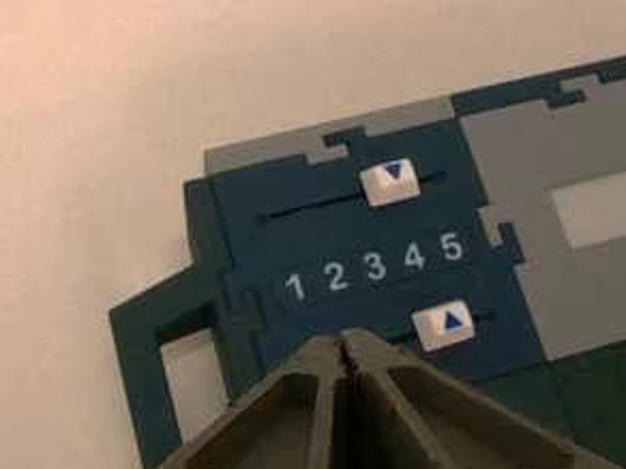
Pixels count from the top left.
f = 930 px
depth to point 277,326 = 33.0 centimeters
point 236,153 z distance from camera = 35.0 centimeters
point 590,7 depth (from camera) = 49.0 centimeters
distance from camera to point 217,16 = 46.7 centimeters
